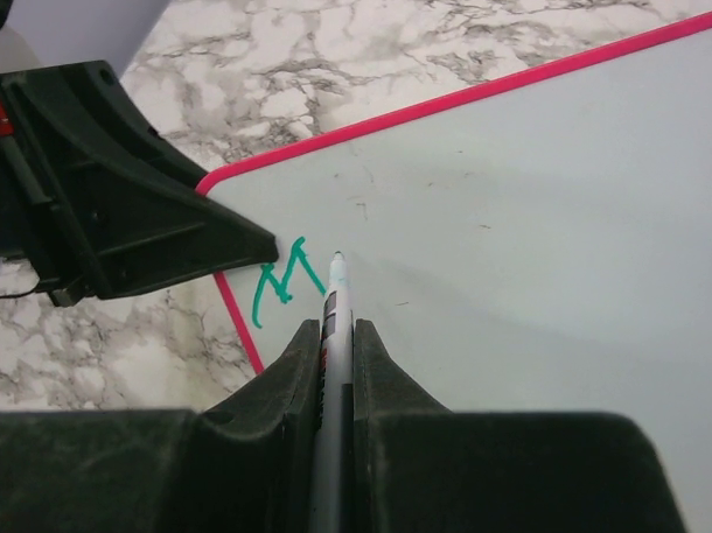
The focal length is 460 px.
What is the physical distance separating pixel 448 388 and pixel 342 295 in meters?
0.11

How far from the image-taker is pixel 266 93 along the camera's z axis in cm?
51.4

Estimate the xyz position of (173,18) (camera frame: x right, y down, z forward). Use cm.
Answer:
(-24.6, -33.5, 61.8)

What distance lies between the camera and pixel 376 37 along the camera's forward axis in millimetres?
496

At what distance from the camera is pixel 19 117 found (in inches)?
7.00

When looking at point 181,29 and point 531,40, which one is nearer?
point 531,40

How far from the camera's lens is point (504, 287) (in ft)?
0.70

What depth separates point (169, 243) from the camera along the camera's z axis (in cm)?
21.6

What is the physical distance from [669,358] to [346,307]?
0.17 m

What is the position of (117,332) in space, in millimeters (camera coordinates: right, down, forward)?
(-240, 67, 458)

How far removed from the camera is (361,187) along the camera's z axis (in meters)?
0.21

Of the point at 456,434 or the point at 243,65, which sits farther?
the point at 243,65

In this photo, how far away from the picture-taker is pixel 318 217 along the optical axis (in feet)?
0.71

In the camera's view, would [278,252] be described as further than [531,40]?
No

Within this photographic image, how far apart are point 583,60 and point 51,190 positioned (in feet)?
0.73

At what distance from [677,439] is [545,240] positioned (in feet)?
0.43

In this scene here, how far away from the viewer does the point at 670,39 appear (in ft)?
0.56

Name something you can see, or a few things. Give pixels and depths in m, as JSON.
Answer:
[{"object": "board", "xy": [544, 223], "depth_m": 0.202}, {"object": "white marker", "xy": [336, 304], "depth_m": 0.148}]
